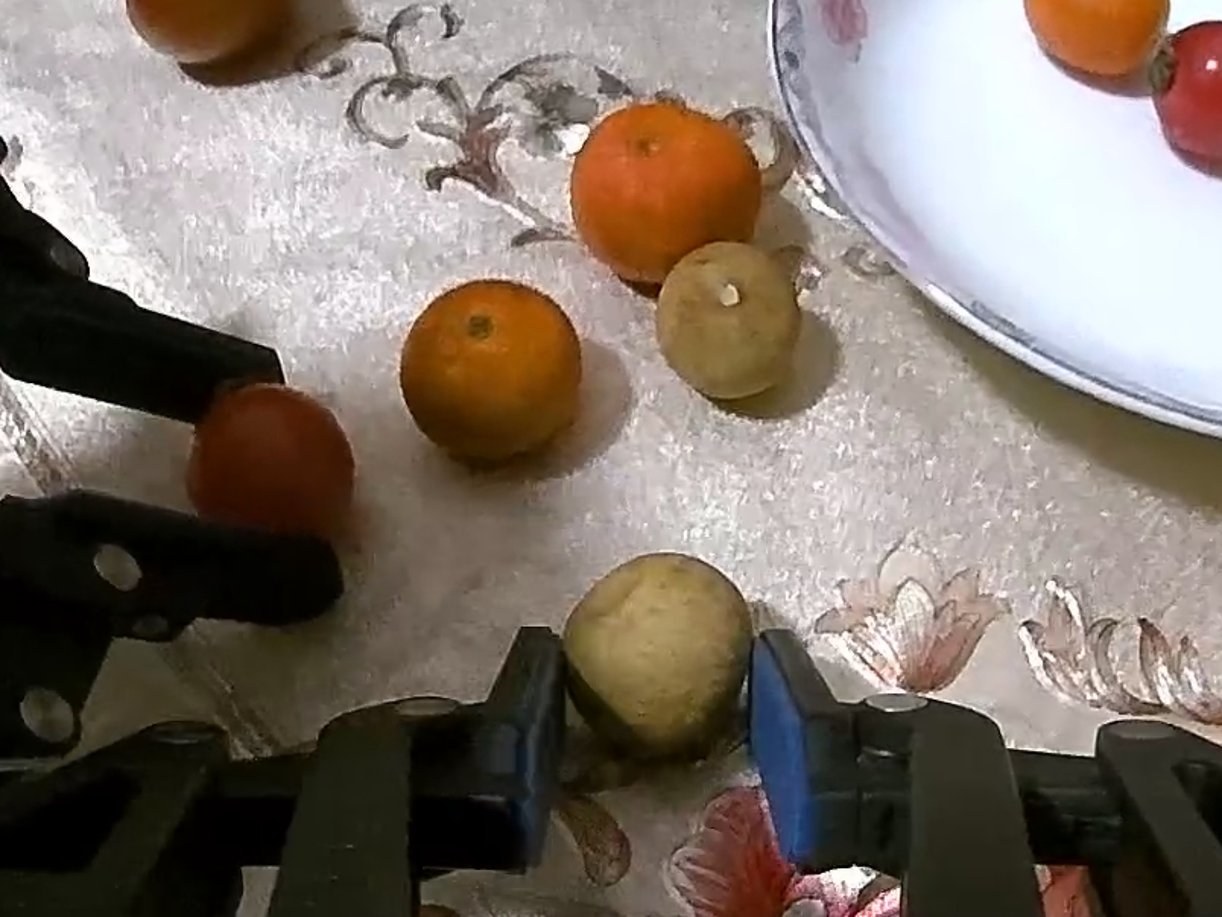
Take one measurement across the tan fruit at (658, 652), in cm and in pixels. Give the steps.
Real span ≈ 2.7 cm
Edges: (658, 554), (658, 758)
Span in the image = 758 − 554 = 204 px
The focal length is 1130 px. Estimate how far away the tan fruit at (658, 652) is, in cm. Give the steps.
Distance from the camera = focal length × real span ÷ span in the image = 1130 × 2.7 ÷ 204 = 15.0 cm
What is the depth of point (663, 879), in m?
0.157
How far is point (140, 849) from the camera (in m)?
0.064
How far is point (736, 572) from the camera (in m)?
0.184
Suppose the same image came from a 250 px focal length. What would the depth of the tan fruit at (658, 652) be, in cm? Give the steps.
Distance from the camera = focal length × real span ÷ span in the image = 250 × 2.7 ÷ 204 = 3.3 cm
